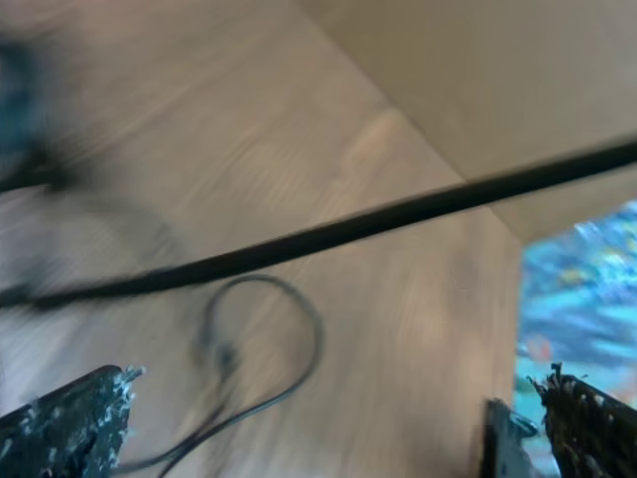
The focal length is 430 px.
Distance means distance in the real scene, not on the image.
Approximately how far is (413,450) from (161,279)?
340 millimetres

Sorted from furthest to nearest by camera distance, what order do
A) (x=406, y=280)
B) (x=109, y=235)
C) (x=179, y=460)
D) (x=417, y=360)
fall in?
(x=406, y=280), (x=417, y=360), (x=109, y=235), (x=179, y=460)

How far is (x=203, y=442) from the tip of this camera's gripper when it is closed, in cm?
32.1

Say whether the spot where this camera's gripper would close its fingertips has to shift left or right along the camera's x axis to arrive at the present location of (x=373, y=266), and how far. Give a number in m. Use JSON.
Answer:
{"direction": "right", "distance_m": 0.071}

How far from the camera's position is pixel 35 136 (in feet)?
1.286

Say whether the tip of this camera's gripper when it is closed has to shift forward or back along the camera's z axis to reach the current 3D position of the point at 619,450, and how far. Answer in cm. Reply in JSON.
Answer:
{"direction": "back", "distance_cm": 2.6}

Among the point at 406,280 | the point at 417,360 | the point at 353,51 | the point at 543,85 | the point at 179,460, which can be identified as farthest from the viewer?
the point at 353,51

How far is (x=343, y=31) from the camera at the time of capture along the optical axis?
74.7cm

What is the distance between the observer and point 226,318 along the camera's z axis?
42.7 centimetres

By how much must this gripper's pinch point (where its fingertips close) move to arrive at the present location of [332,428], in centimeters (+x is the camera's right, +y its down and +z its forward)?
(1.1, 16.1, 34.8)

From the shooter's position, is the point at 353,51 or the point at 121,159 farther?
the point at 353,51

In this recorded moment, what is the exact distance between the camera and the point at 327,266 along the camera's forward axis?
533 millimetres

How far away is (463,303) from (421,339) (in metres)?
0.132

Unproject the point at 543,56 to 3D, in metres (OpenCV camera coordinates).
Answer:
(0.351, -0.285, 0.649)

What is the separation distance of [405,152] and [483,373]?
0.386 m

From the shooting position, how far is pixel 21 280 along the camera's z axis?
34.0 centimetres

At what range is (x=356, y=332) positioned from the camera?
1.692ft

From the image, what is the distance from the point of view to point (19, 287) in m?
0.338

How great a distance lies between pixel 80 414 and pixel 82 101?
1.416ft

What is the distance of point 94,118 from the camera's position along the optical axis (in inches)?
17.03

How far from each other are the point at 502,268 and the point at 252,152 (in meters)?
0.519

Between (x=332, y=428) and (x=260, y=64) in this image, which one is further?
(x=260, y=64)

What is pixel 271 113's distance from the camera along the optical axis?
0.587m

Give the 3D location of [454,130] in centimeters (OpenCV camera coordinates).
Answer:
(25.3, -20.1, 78.7)

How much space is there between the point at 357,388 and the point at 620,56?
608 mm

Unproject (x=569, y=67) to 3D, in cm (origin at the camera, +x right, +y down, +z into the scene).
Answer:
(39.1, -26.7, 64.4)

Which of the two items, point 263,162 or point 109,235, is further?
point 263,162
